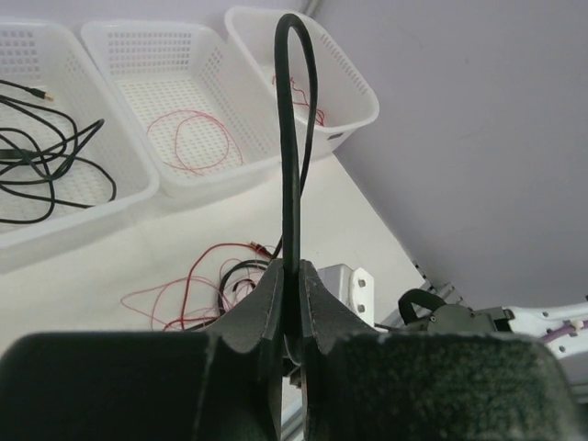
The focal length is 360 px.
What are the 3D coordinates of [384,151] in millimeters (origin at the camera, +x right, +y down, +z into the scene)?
(214, -182, 872)

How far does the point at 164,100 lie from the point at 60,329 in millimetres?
468

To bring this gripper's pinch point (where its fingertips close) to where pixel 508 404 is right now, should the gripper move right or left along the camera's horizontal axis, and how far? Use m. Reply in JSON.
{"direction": "right", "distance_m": 0.020}

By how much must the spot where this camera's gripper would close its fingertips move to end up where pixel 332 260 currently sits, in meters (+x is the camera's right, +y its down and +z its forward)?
(0.075, 0.052, 0.581)

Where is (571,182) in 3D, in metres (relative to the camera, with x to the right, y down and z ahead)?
(0.485, -0.077, 0.628)

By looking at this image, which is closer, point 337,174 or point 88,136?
point 88,136

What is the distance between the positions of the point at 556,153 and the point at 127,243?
742mm

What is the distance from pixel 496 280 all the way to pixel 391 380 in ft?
2.849

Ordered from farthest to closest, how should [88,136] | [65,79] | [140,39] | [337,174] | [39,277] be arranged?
[337,174] → [140,39] → [65,79] → [88,136] → [39,277]

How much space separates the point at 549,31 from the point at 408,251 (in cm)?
51.1

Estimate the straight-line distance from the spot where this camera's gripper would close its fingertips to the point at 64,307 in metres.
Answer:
0.460

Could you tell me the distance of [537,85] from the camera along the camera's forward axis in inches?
24.33

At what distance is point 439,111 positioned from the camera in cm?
75.0

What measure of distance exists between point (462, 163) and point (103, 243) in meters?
0.692

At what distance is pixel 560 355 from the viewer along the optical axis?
343 mm

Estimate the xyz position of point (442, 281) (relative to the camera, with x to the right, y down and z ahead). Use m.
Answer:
(0.355, 0.134, 0.870)

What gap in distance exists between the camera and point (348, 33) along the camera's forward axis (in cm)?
83.9

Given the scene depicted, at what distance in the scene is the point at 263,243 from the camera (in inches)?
26.53

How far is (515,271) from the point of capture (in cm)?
74.4

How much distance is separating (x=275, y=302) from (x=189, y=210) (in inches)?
22.40

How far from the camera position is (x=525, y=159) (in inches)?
26.26

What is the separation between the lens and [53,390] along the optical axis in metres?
0.031

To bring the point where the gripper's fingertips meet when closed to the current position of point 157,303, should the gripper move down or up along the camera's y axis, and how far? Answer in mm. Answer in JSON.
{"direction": "down", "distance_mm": 98}

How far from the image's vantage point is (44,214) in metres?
0.515

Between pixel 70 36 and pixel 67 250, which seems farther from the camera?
pixel 70 36

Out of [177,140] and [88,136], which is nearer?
[88,136]

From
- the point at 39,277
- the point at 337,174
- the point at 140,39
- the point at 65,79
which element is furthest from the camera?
the point at 337,174
